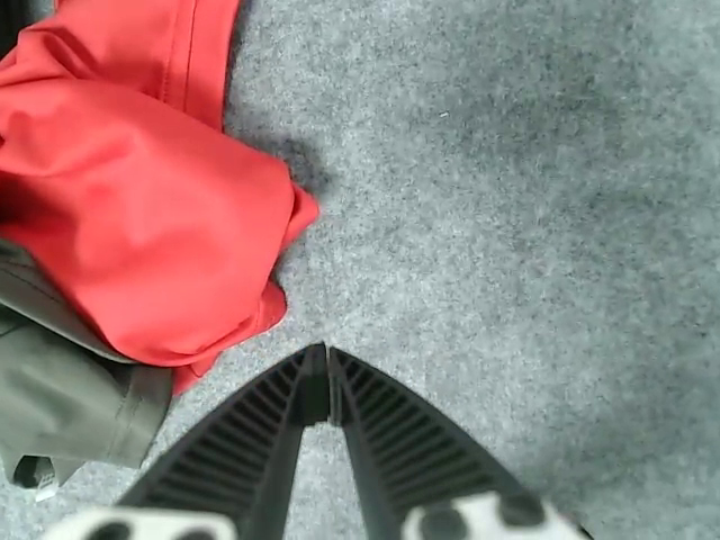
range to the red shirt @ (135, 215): 172 mm
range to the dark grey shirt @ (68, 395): 182 mm
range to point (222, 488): 83 mm
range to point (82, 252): 176 mm
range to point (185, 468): 86 mm
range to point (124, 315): 175 mm
